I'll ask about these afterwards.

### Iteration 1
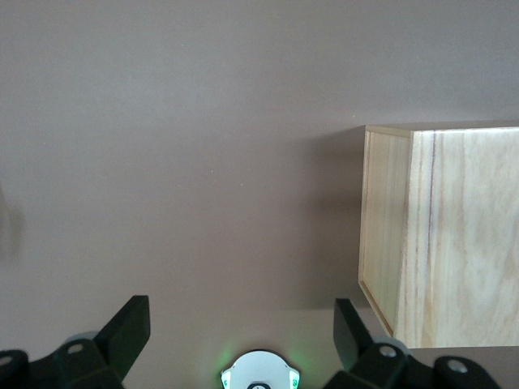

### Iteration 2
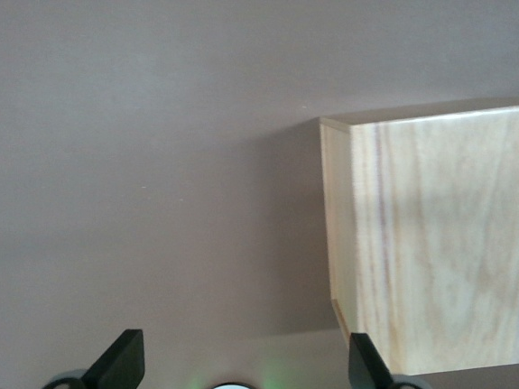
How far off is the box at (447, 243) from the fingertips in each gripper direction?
22.1 cm right, 1.2 cm up and 25.1 cm forward.


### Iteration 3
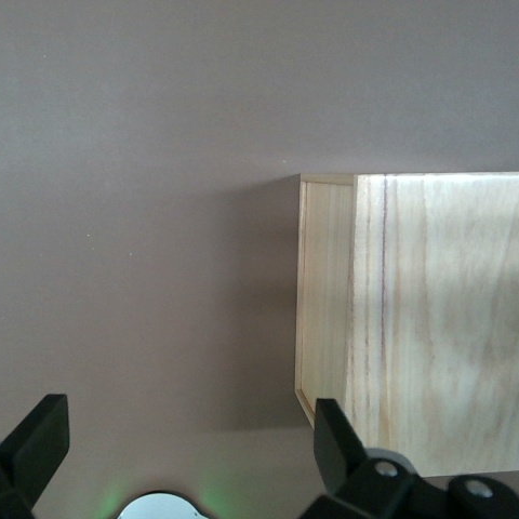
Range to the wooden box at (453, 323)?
Approx. 43.9 cm.


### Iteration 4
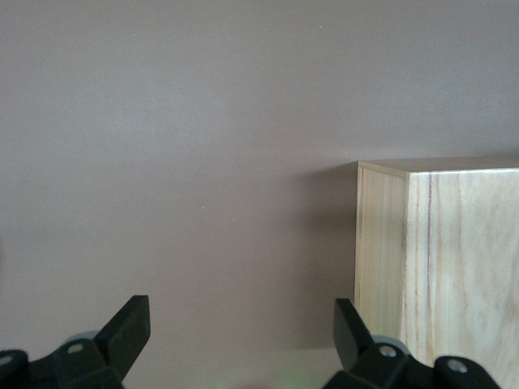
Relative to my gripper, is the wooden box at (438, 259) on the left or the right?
Right.

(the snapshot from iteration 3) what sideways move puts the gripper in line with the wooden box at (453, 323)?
25.8 cm right.

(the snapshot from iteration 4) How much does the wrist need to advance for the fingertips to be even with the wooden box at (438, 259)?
Approx. 26.6 cm.

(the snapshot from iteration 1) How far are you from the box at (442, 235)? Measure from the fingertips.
Approx. 39.2 cm.

